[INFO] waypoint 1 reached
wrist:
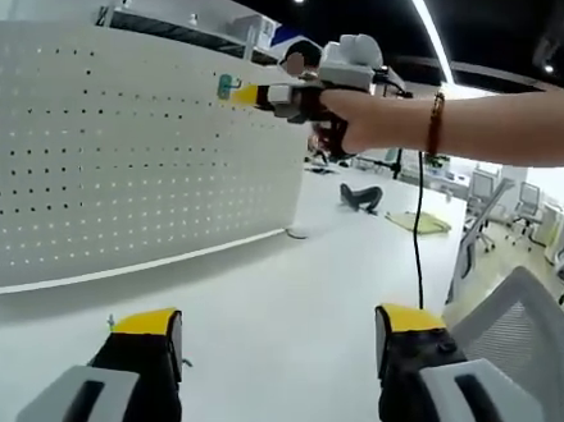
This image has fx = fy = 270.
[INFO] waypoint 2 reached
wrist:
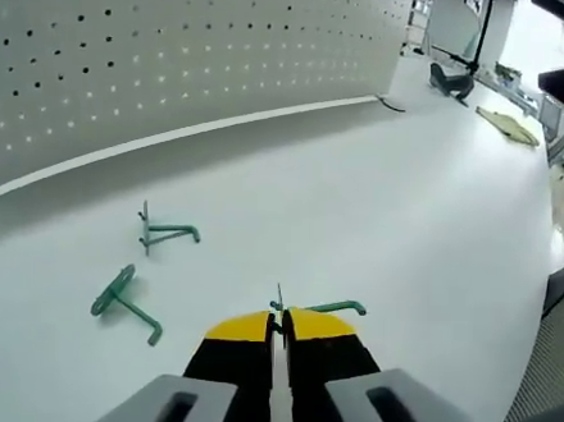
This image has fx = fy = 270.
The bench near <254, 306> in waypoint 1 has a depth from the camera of 394 mm.
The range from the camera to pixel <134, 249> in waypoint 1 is 392 mm.
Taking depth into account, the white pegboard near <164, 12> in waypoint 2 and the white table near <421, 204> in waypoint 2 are 327 mm apart.
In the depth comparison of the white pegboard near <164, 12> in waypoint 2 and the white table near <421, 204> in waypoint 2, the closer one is the white pegboard.
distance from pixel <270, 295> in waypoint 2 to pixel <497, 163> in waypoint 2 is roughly 498 mm
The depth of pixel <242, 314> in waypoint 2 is 162 mm.
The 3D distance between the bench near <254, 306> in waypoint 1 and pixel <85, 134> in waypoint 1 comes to 344 mm.
